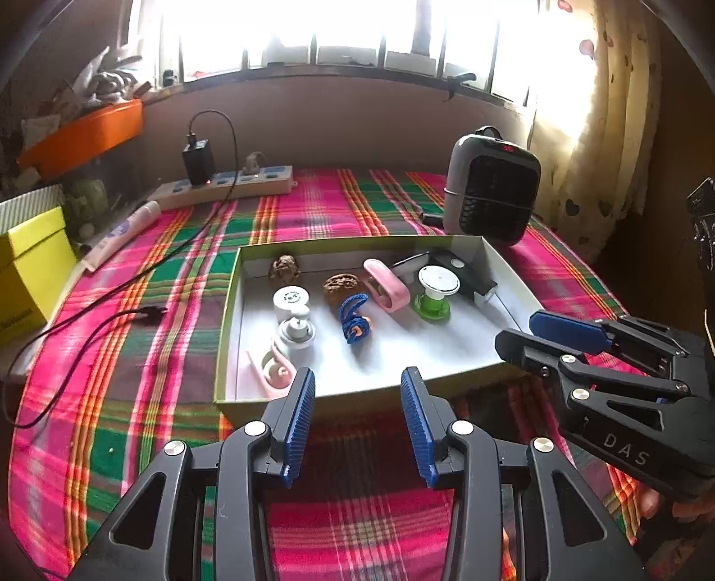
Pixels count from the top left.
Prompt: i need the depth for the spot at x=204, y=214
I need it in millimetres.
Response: 348

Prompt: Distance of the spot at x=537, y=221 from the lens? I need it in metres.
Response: 0.431

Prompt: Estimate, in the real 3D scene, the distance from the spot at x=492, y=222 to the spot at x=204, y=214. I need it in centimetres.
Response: 38.4

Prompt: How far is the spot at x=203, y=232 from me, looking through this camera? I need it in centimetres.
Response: 30.8

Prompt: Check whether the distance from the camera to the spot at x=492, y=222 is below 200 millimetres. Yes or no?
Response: no

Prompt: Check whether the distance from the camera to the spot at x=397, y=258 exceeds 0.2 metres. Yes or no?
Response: yes

